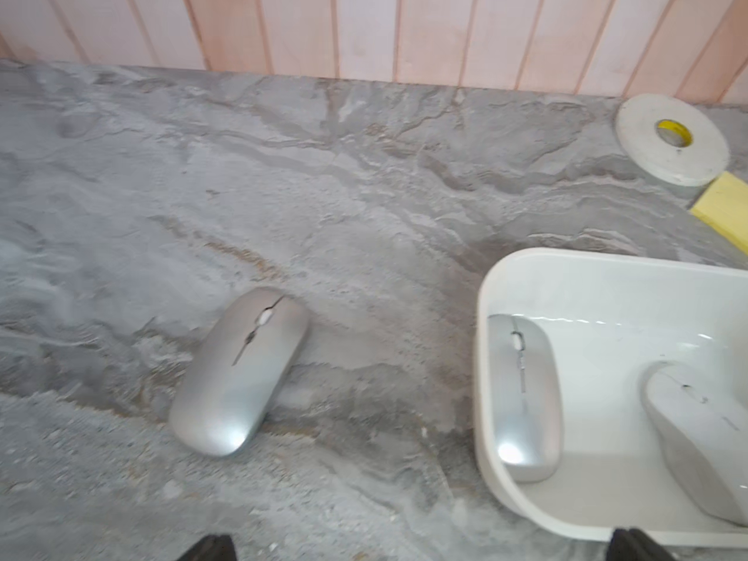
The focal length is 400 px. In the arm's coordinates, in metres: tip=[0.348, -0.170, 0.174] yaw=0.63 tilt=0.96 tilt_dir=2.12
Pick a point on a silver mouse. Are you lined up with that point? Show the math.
Silver mouse: at (237, 370)
Spot straight below the gripper: (390, 545)
Error right in the image ≈ -0.100 m
Error up in the image ≈ 0.090 m
Image right, in the arm's axes = (cos(yaw), sin(yaw)) = (cos(0.63), sin(0.63)) = (0.808, 0.589)
Image up, in the arm's axes = (-sin(yaw), cos(yaw)) = (-0.589, 0.808)
Move = error right × image right + error up × image up = -0.100 × (0.808, 0.589) + 0.090 × (-0.589, 0.808) = (-0.134, 0.014) m
New position = tip + move = (0.348, -0.170) + (-0.134, 0.014) = (0.214, -0.156) m
Length of the move = √((-0.134)² + 0.014²) = 0.135 m
Lined up (within 0.02 m)? 0.135 ≥ 0.02, so no
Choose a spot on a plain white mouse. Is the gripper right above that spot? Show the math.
Plain white mouse: at (723, 456)
Spot straight below the gripper: (390, 545)
Error right in the image ≈ 0.209 m
Error up in the image ≈ 0.047 m
Image right, in the arm's axes = (cos(yaw), sin(yaw)) = (cos(0.63), sin(0.63)) = (0.808, 0.589)
Image up, in the arm's axes = (-sin(yaw), cos(yaw)) = (-0.589, 0.808)
Move = error right × image right + error up × image up = 0.209 × (0.808, 0.589) + 0.047 × (-0.589, 0.808) = (0.141, 0.161) m
New position = tip + move = (0.348, -0.170) + (0.141, 0.161) = (0.489, -0.009) m
Length of the move = √(0.141² + 0.161²) = 0.214 m
Lined up (within 0.02 m)? 0.214 ≥ 0.02, so no
